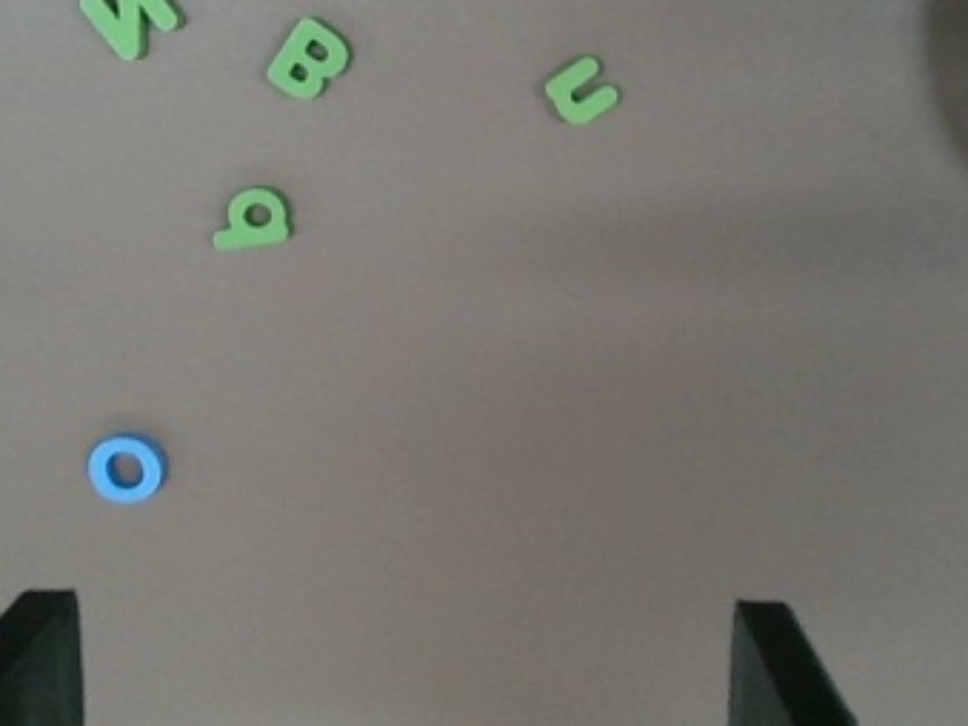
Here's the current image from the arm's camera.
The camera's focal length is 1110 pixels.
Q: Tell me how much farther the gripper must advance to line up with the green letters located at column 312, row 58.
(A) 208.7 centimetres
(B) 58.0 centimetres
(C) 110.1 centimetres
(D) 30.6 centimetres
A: D
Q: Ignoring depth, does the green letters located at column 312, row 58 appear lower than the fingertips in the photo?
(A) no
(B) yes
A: A
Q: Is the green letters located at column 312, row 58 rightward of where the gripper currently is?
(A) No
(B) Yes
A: A
